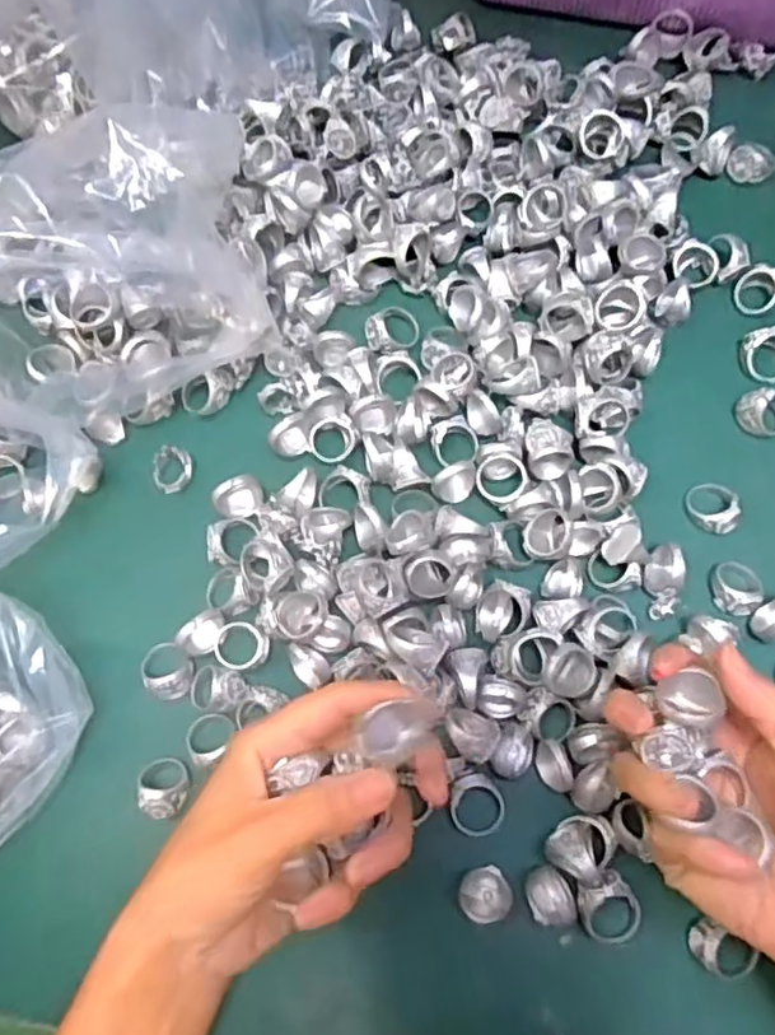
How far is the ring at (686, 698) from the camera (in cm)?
31.0
